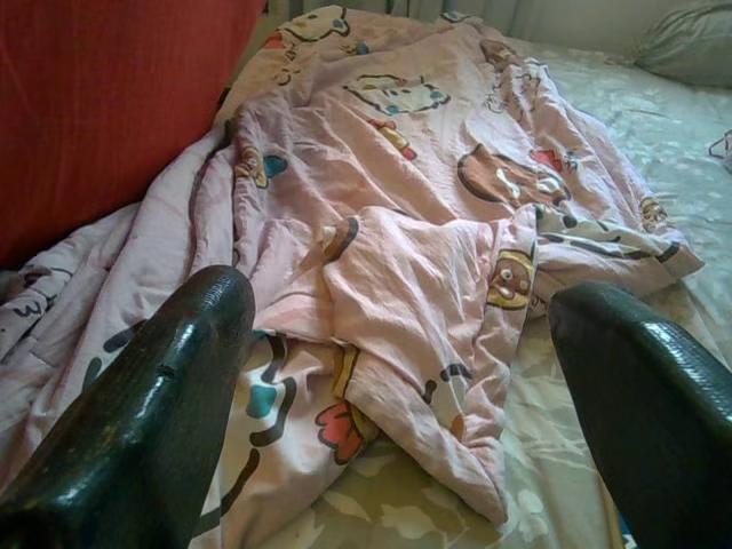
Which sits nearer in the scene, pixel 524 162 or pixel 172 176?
pixel 172 176

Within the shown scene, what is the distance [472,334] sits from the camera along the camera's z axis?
452mm

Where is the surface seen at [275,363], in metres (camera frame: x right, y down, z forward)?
(-0.077, 0.073, 0.382)

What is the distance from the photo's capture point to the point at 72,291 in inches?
14.87

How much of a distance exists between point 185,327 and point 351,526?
33.9cm

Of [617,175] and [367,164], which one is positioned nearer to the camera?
[367,164]

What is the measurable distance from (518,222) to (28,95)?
1.550ft

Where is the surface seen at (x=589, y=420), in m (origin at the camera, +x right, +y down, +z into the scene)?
(0.042, 0.028, 0.088)

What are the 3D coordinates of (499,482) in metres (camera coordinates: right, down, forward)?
(0.106, 0.168, 0.371)

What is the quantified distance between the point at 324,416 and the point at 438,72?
863 millimetres

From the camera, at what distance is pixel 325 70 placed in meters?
0.90

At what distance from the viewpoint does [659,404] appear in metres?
0.07

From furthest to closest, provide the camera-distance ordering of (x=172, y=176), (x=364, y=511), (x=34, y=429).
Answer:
(x=172, y=176)
(x=364, y=511)
(x=34, y=429)

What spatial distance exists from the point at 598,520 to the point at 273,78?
33.62 inches

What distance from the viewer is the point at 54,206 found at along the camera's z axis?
0.40m

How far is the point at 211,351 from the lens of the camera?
0.250 ft

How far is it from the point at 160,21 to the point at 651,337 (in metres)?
0.46

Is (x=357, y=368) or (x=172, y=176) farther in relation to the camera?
(x=172, y=176)

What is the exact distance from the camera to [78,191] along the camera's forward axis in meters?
0.42

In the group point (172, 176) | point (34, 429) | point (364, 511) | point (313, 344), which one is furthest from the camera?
point (172, 176)

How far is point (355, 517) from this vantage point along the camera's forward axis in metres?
0.36

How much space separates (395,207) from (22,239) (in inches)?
15.93

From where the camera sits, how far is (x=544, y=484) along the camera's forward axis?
1.323ft
